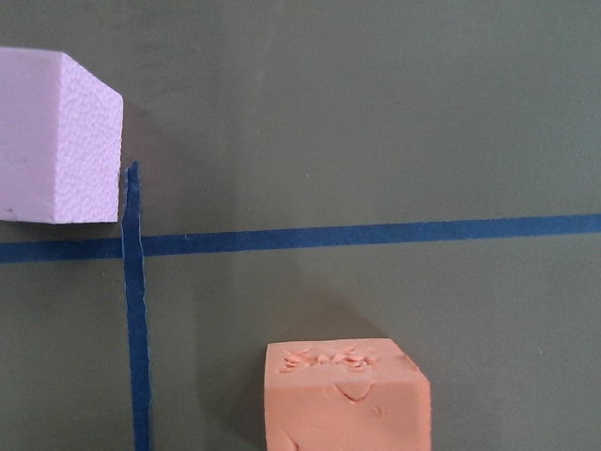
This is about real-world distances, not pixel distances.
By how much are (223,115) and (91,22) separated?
0.076m

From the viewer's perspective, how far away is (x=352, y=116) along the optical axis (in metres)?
0.215

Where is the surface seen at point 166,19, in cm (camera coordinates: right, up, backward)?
(-6.4, 10.0, -20.9)

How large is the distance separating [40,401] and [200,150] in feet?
0.473

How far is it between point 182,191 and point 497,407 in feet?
0.631

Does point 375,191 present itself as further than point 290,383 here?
Yes

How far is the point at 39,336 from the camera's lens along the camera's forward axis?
8.24 inches

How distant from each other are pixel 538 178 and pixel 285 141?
12.9cm

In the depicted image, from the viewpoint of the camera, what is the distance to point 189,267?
21.2 centimetres

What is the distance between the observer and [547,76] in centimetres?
21.9

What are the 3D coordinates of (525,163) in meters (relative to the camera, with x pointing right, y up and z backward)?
(0.114, 0.032, -0.220)

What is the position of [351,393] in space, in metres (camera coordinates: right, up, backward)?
(0.019, -0.060, -0.158)

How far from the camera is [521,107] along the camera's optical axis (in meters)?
0.219

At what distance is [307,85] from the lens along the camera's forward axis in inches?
8.41

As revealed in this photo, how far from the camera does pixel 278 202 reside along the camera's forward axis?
0.214m

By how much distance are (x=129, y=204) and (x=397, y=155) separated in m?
0.133

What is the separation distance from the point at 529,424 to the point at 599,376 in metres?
0.044

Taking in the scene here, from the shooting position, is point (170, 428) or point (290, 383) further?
point (170, 428)

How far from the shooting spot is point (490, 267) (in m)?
0.221

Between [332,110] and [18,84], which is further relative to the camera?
[332,110]

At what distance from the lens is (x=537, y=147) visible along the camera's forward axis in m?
0.220
